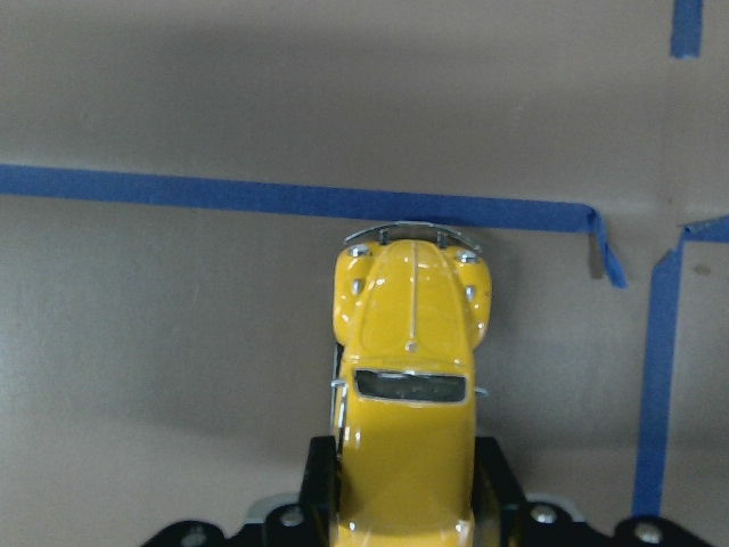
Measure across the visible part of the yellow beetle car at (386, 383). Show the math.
Real size ≈ 4.0 cm
Opposite edges: (332, 383), (474, 385)
Size in the image = √((474 − 332)² + (385 − 383)²) = 142 px
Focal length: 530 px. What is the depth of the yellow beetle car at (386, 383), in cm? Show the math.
Depth = focal length × real size / size in the image = 530 × 4.0 / 142 = 14.9 cm
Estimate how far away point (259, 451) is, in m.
0.185
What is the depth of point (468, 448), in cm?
14.0
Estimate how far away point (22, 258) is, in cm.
18.1
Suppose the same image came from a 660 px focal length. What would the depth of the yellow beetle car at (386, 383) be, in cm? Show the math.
Depth = focal length × real size / size in the image = 660 × 4.0 / 142 = 18.6 cm
